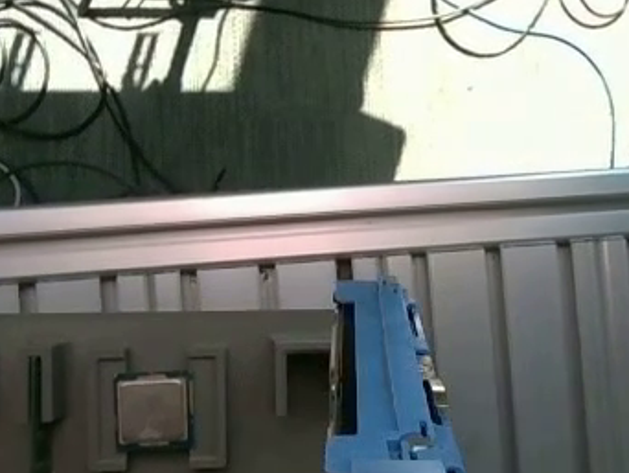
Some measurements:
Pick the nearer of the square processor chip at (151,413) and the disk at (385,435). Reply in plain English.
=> For the square processor chip at (151,413) versus the disk at (385,435), closer to the camera is the disk.
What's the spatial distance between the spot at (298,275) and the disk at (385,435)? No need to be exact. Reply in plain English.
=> The real-world distance between the spot at (298,275) and the disk at (385,435) is approximately 24 cm.
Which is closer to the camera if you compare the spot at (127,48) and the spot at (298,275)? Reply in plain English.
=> Looking at the spot at (127,48) and the spot at (298,275), what sits nearer the lens is the spot at (298,275).
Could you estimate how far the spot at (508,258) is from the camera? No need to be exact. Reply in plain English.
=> The camera is separated from the spot at (508,258) by 38 cm.
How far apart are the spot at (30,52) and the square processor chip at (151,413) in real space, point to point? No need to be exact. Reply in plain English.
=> The square processor chip at (151,413) lies at a distance from the spot at (30,52) of about 104 cm.
